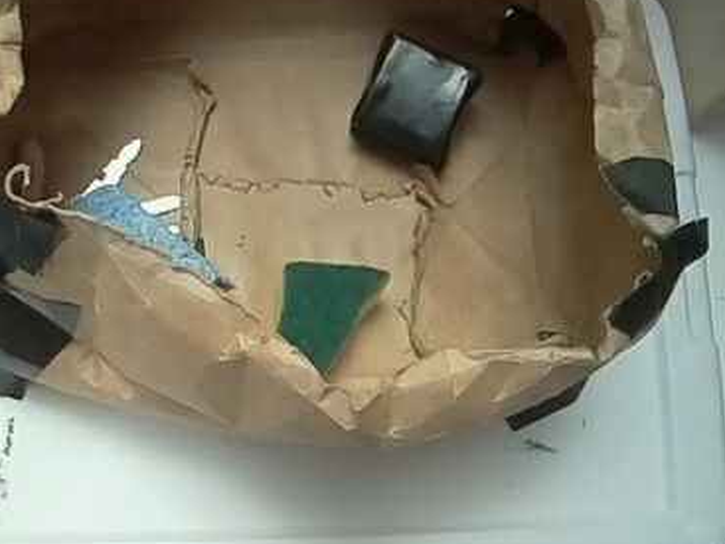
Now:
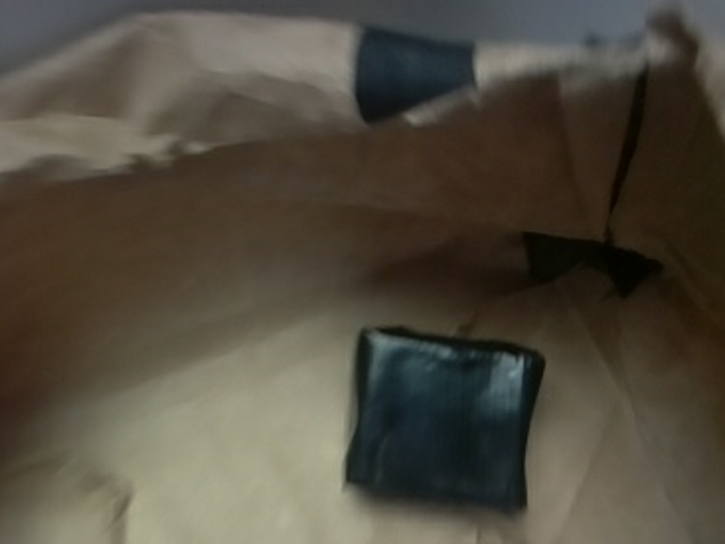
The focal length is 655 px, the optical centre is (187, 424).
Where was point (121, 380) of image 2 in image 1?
[231, 32]
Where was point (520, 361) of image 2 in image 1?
[470, 73]
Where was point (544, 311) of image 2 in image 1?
[497, 72]
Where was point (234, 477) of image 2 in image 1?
[283, 113]
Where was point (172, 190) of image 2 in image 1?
out of view
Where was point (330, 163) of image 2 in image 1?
out of view
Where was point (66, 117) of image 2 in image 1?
out of view
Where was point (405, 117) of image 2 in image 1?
out of view
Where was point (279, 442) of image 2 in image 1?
[316, 100]
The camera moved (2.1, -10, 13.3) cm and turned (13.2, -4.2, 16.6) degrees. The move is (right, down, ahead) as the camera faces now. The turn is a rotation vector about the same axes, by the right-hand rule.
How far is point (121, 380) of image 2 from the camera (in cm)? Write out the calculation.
Match in image 1: (231, 32)
Lens distortion: too large to triangulate
Depth ≈ 20.1 cm
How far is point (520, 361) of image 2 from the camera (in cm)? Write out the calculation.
Match in image 1: (470, 73)
Lens distortion: too large to triangulate
Depth ≈ 15.6 cm
